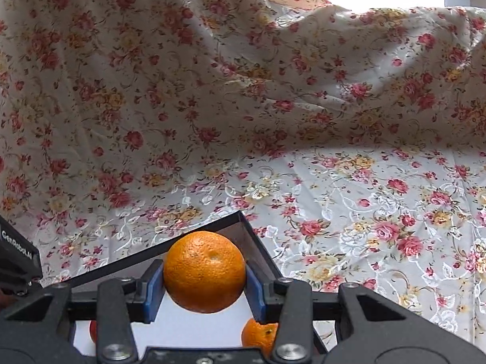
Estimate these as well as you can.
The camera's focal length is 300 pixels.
**Question:** Please identify which of the orange @ 203,273 and the floral cloth @ 125,88 is nearest the camera.
**Answer:** orange

**Question:** Could you tell me whether the orange @ 203,273 would fit into a gap 6 centimeters wide?
**Answer:** Yes

